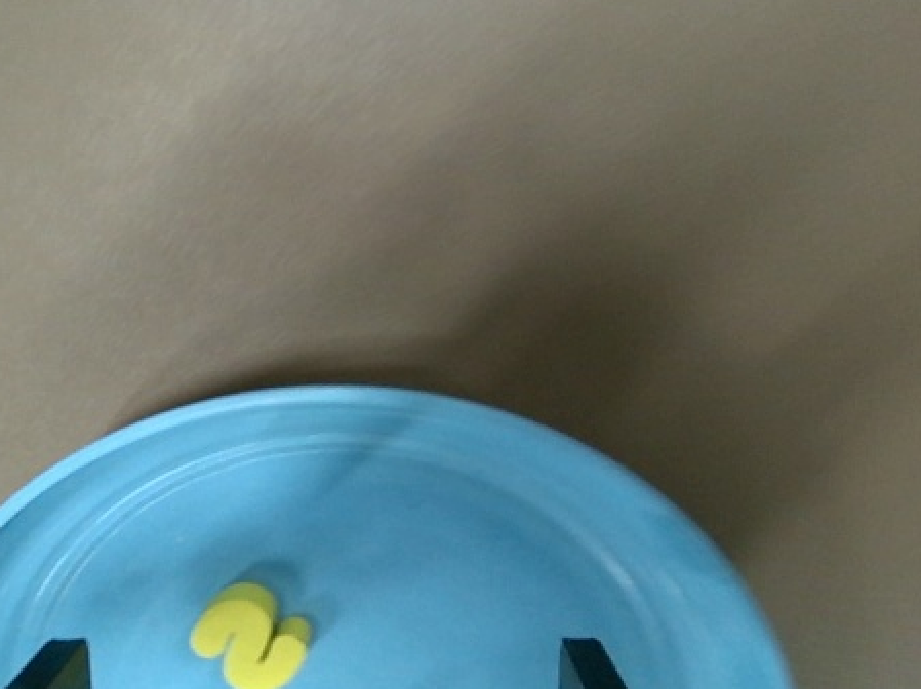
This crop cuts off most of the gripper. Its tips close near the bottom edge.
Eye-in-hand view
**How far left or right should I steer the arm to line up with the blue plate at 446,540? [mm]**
The off-center distance of the blue plate at 446,540 from the gripper centerline is 26mm right.

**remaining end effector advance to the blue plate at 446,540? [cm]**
The approach-axis offset between the TCP and the blue plate at 446,540 is 1.5cm.

